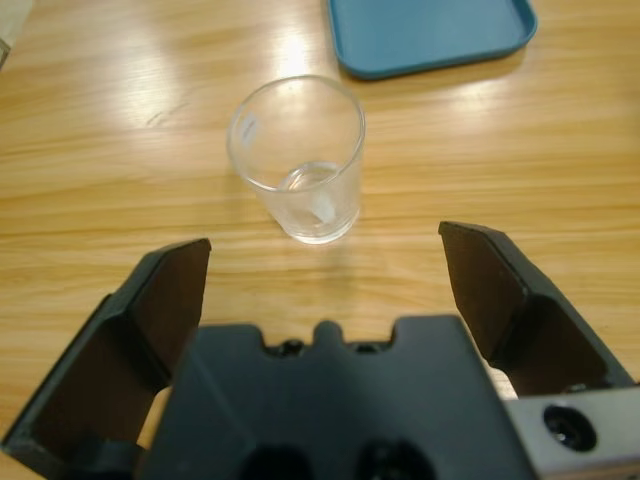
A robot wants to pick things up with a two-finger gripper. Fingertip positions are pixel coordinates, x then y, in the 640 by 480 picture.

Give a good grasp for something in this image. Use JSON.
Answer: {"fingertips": [[237, 187], [374, 135]]}

